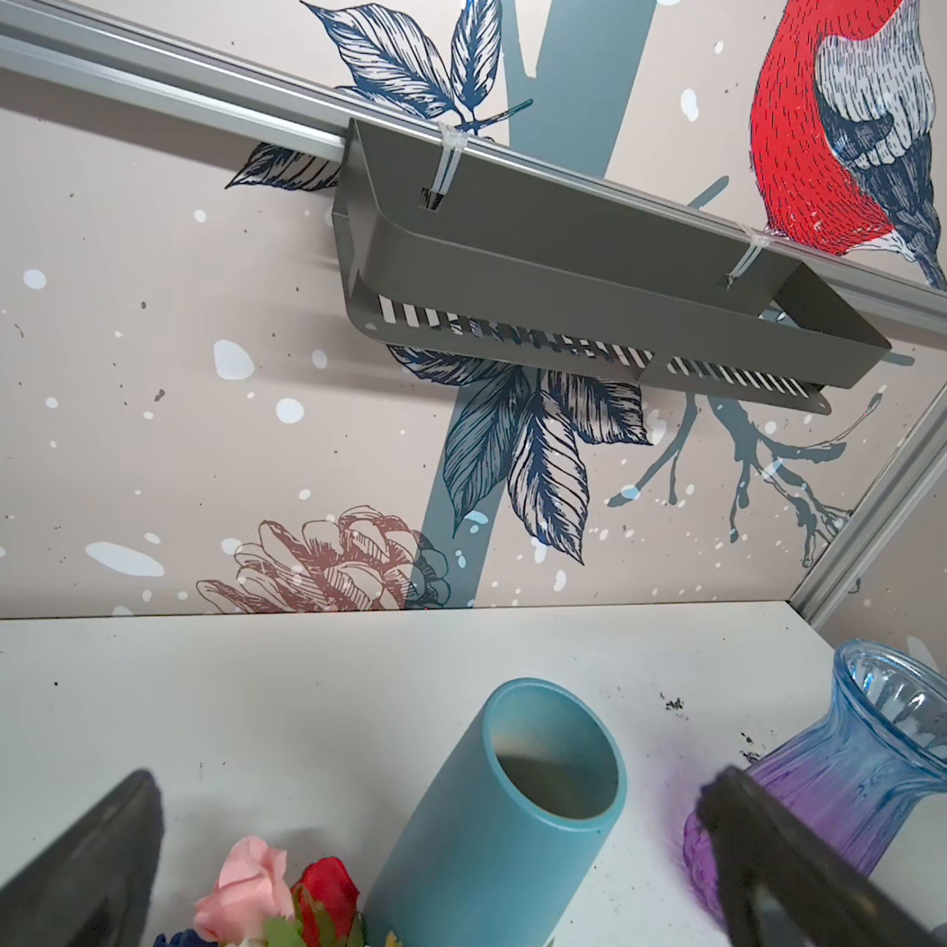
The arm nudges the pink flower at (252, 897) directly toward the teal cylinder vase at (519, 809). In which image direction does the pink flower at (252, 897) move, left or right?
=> Right
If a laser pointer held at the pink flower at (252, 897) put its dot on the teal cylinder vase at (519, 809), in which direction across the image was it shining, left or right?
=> Right
